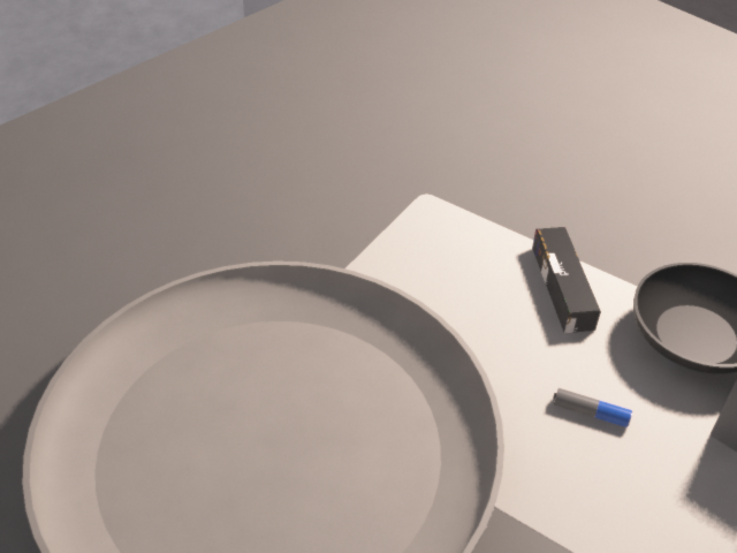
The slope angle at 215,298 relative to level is 31 degrees.
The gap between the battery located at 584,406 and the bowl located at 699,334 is 41 mm.
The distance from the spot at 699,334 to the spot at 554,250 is 106 mm.
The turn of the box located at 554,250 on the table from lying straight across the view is 82 degrees.
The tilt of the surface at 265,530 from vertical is 90 degrees.
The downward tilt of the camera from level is 45 degrees.
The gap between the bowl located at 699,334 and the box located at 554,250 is 20 mm.
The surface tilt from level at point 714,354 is 0 degrees.
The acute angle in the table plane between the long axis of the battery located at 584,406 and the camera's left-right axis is 21 degrees.
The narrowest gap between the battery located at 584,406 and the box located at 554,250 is 50 mm.
